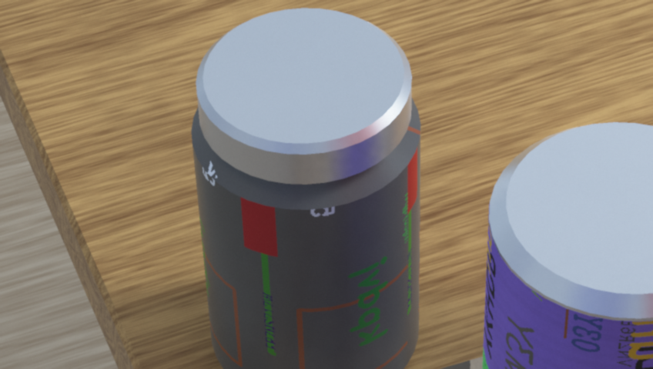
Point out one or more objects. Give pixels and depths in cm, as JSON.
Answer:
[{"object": "jar", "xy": [309, 194], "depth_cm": 56.0}]

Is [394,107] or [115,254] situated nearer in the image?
[394,107]

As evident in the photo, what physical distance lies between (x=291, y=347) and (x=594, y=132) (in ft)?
0.39

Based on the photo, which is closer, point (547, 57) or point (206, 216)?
point (206, 216)

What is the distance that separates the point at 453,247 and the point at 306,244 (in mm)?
112

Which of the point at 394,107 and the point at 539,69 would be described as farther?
the point at 539,69

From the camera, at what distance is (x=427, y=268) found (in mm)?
665

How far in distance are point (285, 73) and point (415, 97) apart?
158 millimetres

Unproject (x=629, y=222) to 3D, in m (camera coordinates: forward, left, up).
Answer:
(0.509, -0.073, -0.009)

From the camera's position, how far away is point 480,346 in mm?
642

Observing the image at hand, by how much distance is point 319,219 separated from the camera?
22.17 inches

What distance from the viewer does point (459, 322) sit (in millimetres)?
649

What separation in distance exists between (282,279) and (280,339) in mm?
26

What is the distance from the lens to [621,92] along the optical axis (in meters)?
0.72

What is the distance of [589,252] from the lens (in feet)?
1.65

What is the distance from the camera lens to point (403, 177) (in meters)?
0.57

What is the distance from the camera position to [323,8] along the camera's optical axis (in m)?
0.76

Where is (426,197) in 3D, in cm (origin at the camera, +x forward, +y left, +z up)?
(68.7, -3.2, -0.4)
